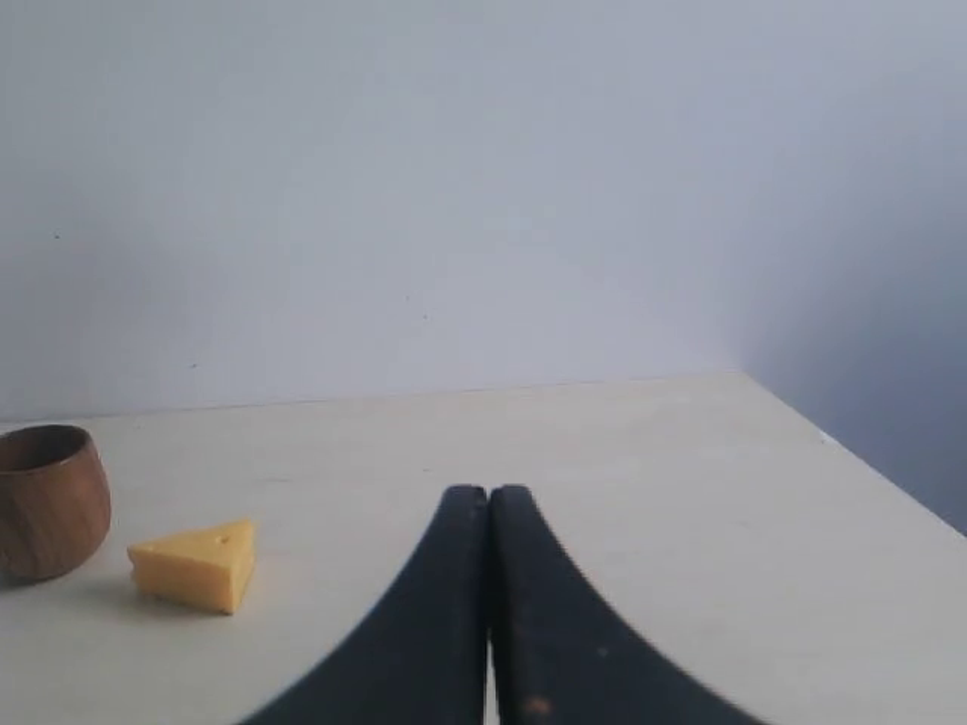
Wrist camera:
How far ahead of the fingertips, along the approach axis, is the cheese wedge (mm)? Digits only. 253
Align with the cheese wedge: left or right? left
